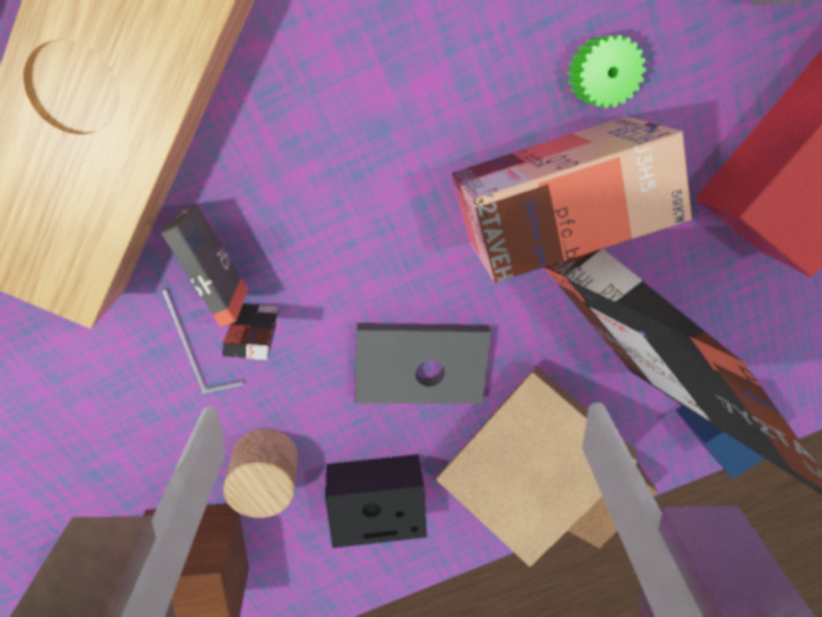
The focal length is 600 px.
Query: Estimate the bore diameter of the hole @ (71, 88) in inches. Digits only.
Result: 1.5
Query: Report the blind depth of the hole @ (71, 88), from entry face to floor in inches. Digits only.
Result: 0.2
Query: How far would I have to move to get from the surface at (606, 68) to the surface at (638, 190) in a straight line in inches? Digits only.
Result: 2.7
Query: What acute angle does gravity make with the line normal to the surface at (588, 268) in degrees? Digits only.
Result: 90
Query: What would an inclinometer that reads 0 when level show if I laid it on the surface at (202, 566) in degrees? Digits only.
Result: 90
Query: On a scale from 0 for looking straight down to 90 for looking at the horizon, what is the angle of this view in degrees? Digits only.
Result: 25
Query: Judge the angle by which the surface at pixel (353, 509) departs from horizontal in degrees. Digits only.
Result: 0
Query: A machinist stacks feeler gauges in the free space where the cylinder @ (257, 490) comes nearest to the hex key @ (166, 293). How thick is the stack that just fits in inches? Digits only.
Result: 1.4
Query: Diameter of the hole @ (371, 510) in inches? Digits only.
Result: 0.5
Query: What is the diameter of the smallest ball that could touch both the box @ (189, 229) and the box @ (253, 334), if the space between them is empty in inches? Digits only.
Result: 0.2
